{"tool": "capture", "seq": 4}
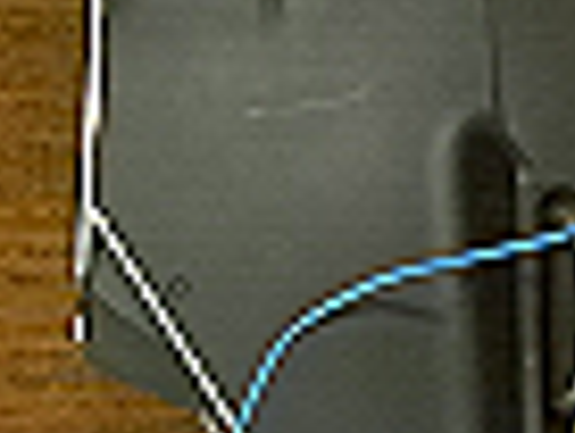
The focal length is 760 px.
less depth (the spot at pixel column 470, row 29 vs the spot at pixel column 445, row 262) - the spot at pixel column 445, row 262
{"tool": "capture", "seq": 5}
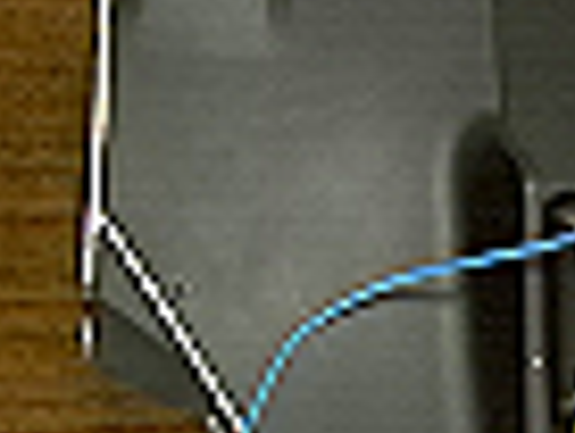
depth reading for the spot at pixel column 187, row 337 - 39.3 centimeters
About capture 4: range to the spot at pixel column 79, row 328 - 45.9 centimeters
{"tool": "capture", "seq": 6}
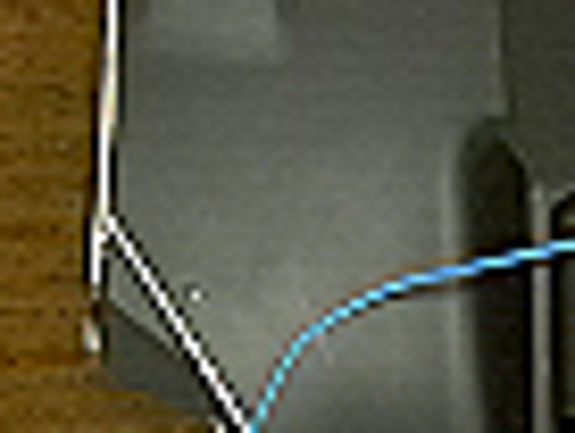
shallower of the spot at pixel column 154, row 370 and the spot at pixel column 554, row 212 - the spot at pixel column 554, row 212
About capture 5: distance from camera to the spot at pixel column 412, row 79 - 44.2 centimeters
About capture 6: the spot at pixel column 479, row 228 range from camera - 41.4 centimeters
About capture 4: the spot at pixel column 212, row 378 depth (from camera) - 38.4 centimeters
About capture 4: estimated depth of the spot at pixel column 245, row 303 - 39.6 centimeters
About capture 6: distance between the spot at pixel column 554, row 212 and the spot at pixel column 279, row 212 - 14.6 centimeters
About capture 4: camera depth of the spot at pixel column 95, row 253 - 40.7 centimeters
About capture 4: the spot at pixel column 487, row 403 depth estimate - 37.8 centimeters
